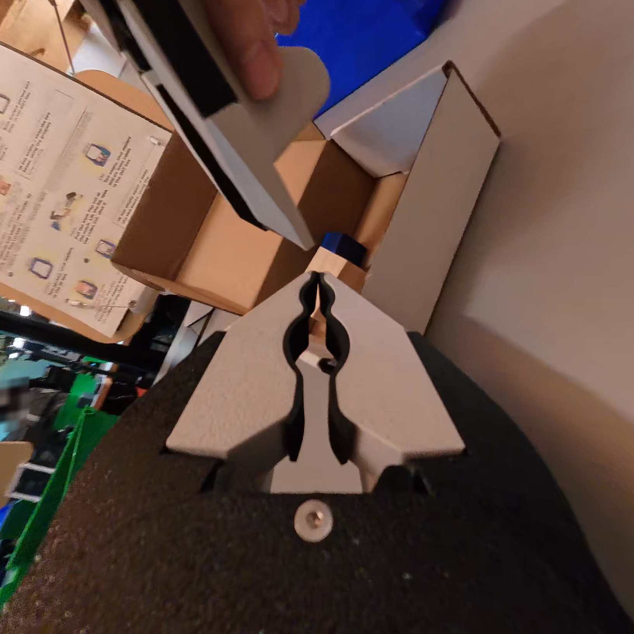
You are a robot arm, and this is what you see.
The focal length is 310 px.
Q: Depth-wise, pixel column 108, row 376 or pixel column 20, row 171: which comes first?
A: Pixel column 20, row 171 is nearer the lens.
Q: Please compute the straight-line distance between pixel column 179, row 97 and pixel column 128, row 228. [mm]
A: It comes to 169 millimeters.
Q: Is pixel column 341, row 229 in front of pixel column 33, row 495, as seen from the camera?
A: yes
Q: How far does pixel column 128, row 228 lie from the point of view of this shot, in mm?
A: Around 247 millimeters.
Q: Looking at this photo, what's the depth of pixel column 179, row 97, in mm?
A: Close to 111 millimeters.
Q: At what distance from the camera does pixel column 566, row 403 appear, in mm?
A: I'd say 110 millimeters.
